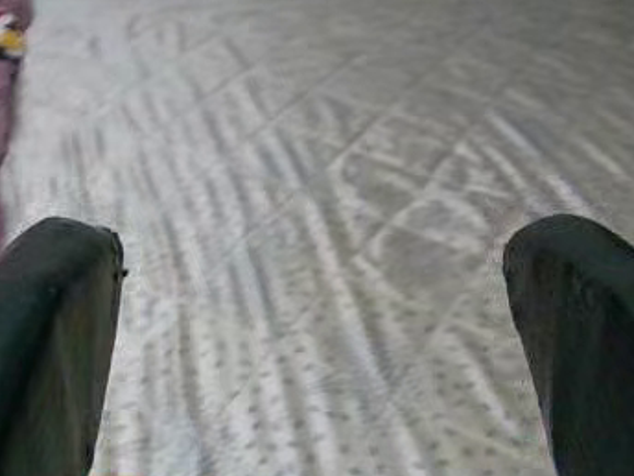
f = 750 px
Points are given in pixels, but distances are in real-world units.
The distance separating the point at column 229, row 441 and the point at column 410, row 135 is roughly 43.2 centimeters.
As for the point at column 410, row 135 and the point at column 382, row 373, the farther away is the point at column 410, row 135.
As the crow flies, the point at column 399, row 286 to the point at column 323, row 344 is 9.4 centimeters.
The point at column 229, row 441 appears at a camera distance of 51.3 centimeters.
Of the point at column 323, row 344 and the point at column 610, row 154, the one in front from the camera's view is the point at column 323, row 344.
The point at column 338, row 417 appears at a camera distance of 53.3 centimeters.
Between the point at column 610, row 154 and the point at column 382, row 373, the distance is 41.9 centimeters.
